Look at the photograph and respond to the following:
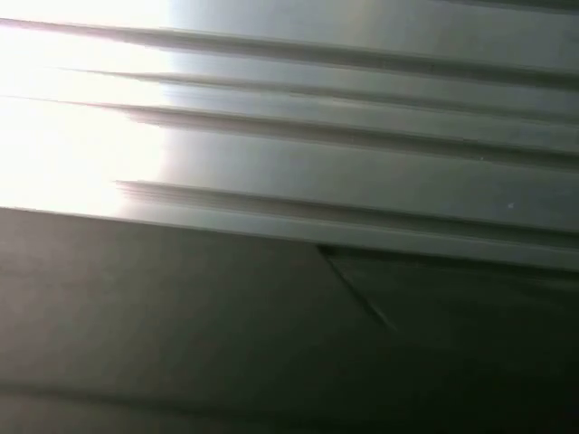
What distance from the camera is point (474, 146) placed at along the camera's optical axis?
199 millimetres

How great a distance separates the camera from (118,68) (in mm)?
190

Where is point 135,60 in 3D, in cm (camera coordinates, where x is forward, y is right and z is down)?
(18.8, -8.2, -8.6)

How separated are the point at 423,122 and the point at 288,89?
75mm

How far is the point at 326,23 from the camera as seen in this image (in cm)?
18.4

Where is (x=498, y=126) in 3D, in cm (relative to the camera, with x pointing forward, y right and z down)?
(19.2, 11.4, -5.2)

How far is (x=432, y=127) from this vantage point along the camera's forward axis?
19.2 centimetres

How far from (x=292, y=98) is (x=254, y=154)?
38 mm

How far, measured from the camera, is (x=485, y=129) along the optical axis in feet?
0.635

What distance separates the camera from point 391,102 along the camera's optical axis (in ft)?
0.620

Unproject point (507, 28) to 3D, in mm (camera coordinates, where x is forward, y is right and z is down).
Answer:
(182, 112, -99)

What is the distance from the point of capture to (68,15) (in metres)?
0.186

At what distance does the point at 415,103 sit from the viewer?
18.9 centimetres

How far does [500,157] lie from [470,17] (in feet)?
0.250

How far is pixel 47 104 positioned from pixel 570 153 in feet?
0.968

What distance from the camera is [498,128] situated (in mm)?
193

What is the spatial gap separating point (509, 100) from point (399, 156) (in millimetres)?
62

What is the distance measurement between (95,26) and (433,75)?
18.0 centimetres
